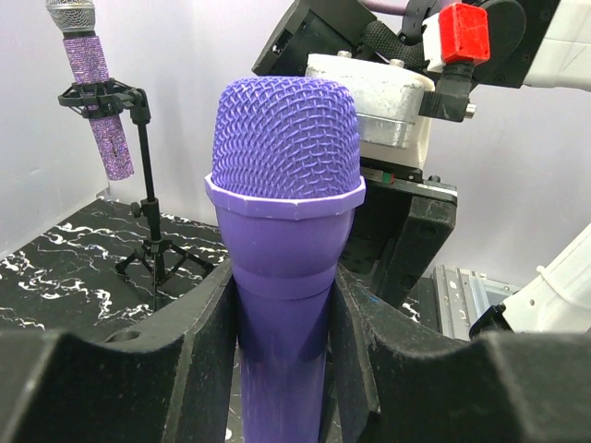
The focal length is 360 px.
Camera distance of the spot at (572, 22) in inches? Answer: 8.1 inches
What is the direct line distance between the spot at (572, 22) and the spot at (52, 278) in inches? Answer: 27.6 inches
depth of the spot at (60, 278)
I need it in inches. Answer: 23.2 inches
